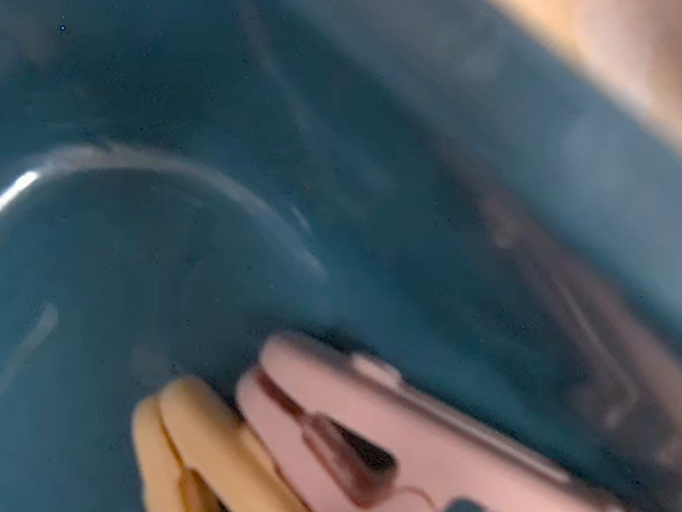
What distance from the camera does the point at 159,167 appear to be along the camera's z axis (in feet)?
0.321

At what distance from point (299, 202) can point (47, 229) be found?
0.129 feet

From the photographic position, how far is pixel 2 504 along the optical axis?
0.327ft

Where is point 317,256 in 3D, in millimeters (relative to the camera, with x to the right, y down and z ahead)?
(-4, 0, 96)

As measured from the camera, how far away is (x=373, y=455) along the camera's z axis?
0.090 metres

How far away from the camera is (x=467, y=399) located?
0.093 metres

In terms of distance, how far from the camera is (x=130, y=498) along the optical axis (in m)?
0.099

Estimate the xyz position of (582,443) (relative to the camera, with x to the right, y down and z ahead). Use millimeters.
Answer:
(29, 22, 89)

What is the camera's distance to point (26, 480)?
0.328 ft

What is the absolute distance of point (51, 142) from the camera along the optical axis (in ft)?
0.318

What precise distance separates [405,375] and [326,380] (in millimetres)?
13

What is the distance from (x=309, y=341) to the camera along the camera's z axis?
3.68 inches

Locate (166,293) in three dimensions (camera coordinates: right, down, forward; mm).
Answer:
(-26, 5, 99)

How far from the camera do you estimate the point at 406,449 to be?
0.087 m
